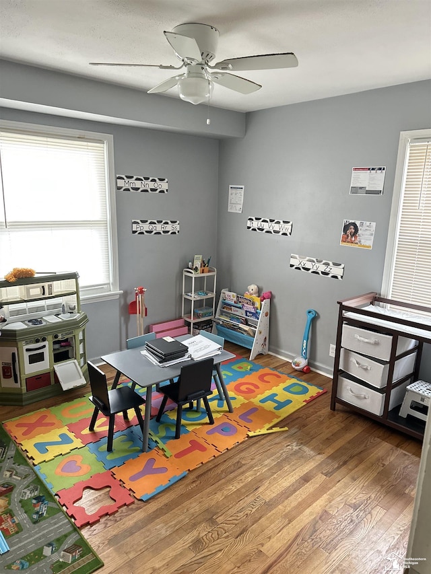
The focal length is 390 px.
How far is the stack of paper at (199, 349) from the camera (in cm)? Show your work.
Edges: (190, 358), (221, 346)
Real size ≈ 26.8 cm
Size in pixels = √((221 − 190)² + (358 − 346)²) = 33 px
Depth = focal length × real size ÷ size in pixels = 390 × 26.8 ÷ 33 = 316.7 cm
